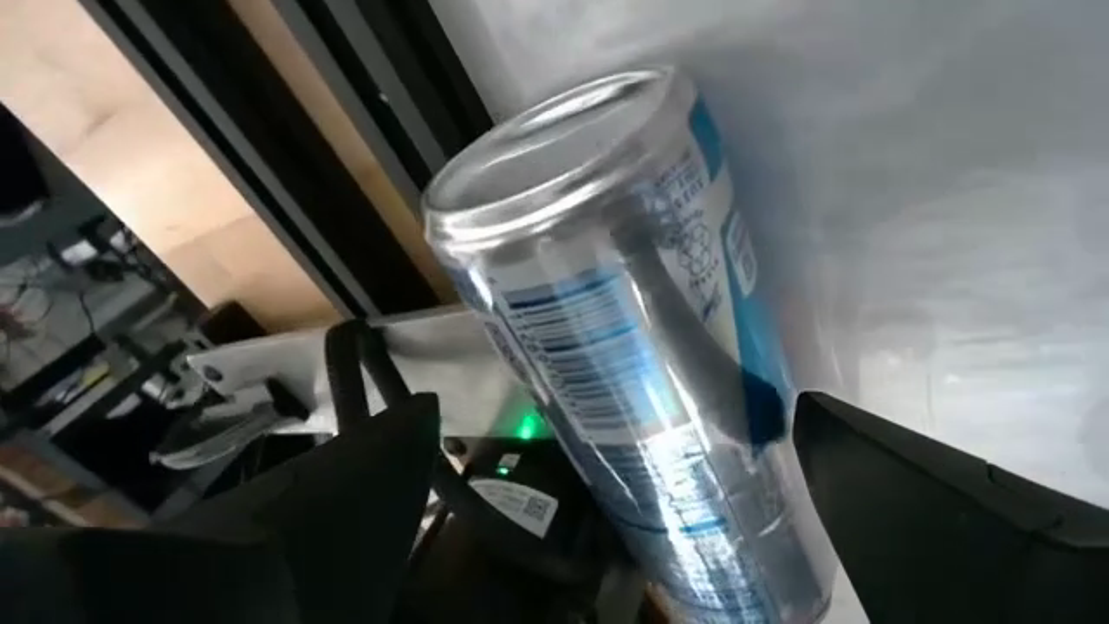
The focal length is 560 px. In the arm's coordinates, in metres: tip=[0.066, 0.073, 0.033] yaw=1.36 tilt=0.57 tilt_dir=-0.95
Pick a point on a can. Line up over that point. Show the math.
Can: at (610, 416)
Going straight down, the gripper lands at: (673, 275)
Gap right in the picture ≈ 0.001 m
Gap up in the picture ≈ 0.008 m (measured in the arm's xy plane; from this camera angle, the point appears below the landing spot)
Picture right, in the arm's axes = (cos(yaw), sin(yaw)) = (cos(1.36), sin(1.36)) = (0.209, 0.978)
Picture up, in the arm's axes = (-sin(yaw), cos(yaw)) = (-0.978, 0.209)
Move = gap right × picture right + gap up × picture up = 0.001 × (0.209, 0.978) + 0.008 × (-0.978, 0.209) = (-0.008, 0.003) m
New position = tip + move = (0.066, 0.073) + (-0.008, 0.003) = (0.058, 0.076) m
Length of the move = √((-0.008)² + 0.003²) = 0.009 m
Lined up before moving (within 0.02 m)? 0.009 < 0.02, so yes
